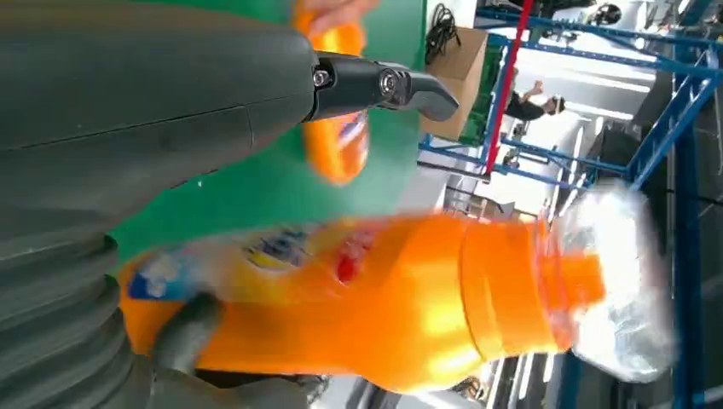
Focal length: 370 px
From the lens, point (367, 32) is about 57 centimeters away.
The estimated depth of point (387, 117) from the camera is 78 centimeters.
